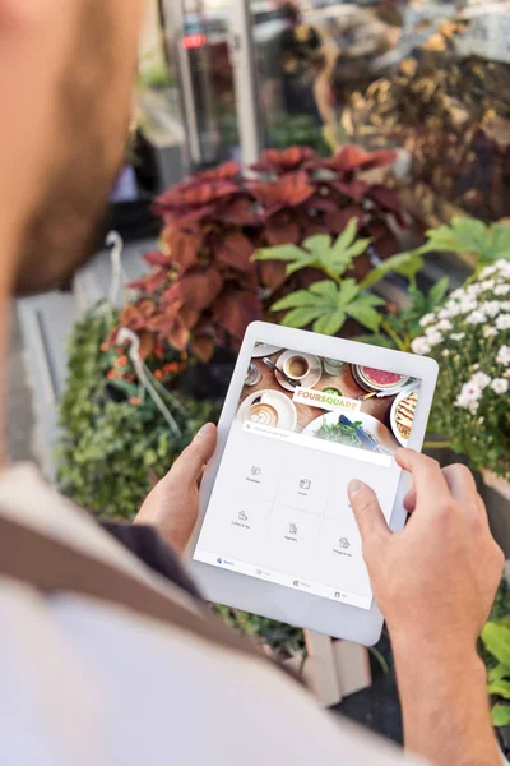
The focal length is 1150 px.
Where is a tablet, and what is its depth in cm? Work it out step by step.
Position in the image: (307, 475)
Opposite edges: (272, 615), (341, 340)
Size in pixels = sqrt((341 - 272)**2 + (615 - 340)**2) = 284 px
Real size ~ 23.1 cm
Distance = focal length * real size / size in pixels = 1150 * 23.1 / 284 = 93.5 cm
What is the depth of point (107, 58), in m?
0.599
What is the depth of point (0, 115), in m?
0.580
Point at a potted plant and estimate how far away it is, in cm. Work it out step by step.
Position in the image: (245, 224)
Opposite edges: (120, 321), (393, 155)
Size in pixels = sqrt((393 - 120)**2 + (321 - 155)**2) = 320 px
Real size ~ 46.1 cm
Distance = focal length * real size / size in pixels = 1150 * 46.1 / 320 = 165.7 cm
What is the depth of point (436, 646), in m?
0.773
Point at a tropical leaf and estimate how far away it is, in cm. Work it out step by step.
Position in the image: (330, 307)
Opposite edges: (272, 308), (384, 303)
Size in pixels = sqrt((384 - 272)**2 + (308 - 303)**2) = 112 px
Real size ~ 13.5 cm
Distance = focal length * real size / size in pixels = 1150 * 13.5 / 112 = 138.6 cm
